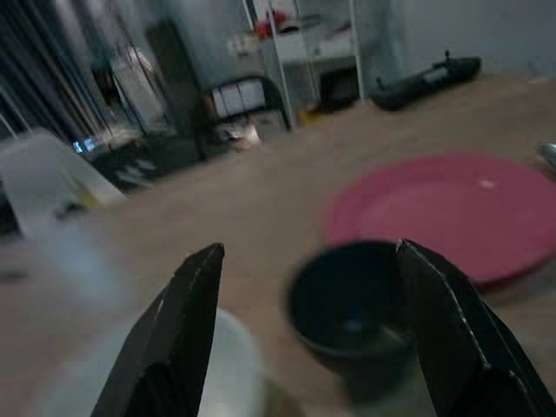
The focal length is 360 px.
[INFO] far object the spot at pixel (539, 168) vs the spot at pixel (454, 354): The spot at pixel (539, 168)
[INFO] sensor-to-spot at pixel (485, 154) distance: 0.44 metres
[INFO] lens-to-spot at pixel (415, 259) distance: 0.10 metres
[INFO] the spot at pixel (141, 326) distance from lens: 0.07 metres
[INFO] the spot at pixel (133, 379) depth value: 0.06 metres
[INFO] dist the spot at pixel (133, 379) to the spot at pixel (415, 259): 0.07 metres
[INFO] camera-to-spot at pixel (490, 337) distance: 0.07 metres
